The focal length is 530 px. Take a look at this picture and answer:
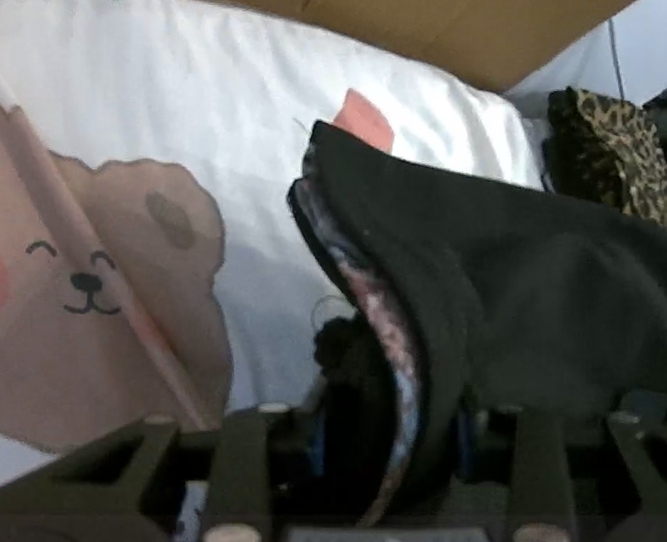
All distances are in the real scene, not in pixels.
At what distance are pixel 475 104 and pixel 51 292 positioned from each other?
39.1 cm

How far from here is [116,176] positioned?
10.86 inches

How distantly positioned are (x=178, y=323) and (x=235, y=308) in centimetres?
3.5

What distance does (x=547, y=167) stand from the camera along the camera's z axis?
1.619 ft

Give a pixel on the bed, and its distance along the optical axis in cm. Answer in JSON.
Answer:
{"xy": [122, 92], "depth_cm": 29.7}

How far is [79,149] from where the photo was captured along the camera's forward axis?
269 millimetres

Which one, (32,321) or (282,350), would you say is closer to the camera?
(32,321)

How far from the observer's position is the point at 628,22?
1.490 ft

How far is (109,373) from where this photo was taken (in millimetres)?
236

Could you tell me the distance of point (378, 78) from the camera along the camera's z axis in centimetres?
42.3

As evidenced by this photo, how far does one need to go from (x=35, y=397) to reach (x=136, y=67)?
214 millimetres

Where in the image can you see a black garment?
[542, 284]

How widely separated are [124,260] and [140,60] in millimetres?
144

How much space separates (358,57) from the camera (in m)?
0.42

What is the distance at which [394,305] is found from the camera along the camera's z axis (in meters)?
0.12

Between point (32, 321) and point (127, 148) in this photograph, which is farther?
point (127, 148)

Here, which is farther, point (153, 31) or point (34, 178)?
point (153, 31)

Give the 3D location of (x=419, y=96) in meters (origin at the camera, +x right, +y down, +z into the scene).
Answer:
(0.073, -0.152, 0.435)

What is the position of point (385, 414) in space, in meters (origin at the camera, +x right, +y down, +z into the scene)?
(0.011, 0.033, 0.117)
